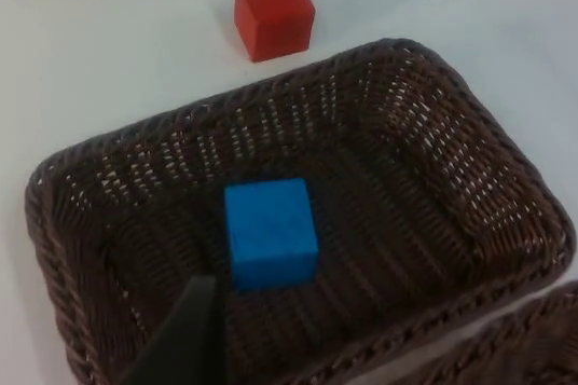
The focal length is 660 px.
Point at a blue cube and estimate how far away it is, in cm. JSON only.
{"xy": [270, 225], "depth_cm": 38.4}
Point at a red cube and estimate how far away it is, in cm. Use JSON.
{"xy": [275, 10], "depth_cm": 50.4}
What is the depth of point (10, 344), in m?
0.408
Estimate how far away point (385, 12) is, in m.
0.573
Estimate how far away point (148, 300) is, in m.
0.412
